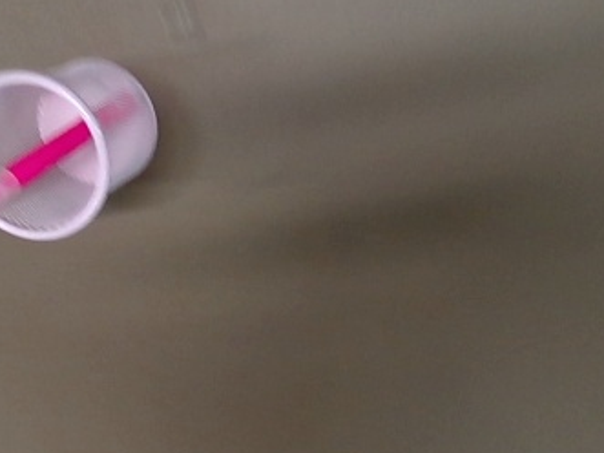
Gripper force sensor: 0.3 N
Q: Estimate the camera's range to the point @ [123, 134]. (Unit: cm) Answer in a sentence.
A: The depth is 38.5 cm.
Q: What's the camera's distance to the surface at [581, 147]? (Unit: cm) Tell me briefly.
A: Around 42.2 cm.
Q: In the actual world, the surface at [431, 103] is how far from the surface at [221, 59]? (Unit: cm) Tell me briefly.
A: Somewhere around 12.6 cm.
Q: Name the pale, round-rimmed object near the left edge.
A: A white mesh cup
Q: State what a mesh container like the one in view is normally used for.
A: Holding pens and pencils
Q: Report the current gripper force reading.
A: 0.3 N
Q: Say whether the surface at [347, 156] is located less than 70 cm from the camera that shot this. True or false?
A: true
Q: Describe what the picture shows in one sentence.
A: A white mesh cup with a bright pink stick-like object in it is on a plain brownish-grey surface, partly cut off at the left edge.
